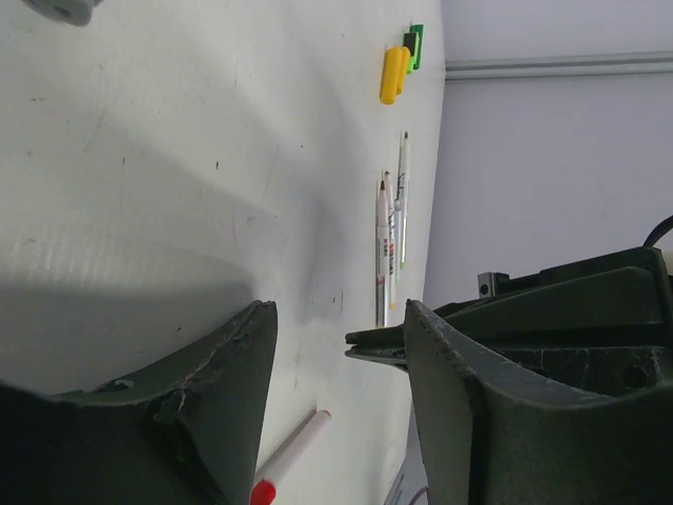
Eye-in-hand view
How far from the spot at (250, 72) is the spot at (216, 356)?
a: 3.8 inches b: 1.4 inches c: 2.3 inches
a: 3.8 inches
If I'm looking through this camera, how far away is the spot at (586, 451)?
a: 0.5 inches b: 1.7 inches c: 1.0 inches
b: 1.7 inches
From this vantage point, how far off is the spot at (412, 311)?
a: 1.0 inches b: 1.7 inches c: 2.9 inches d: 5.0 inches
d: 5.0 inches
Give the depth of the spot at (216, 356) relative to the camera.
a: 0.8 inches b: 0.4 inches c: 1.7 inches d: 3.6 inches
d: 3.6 inches
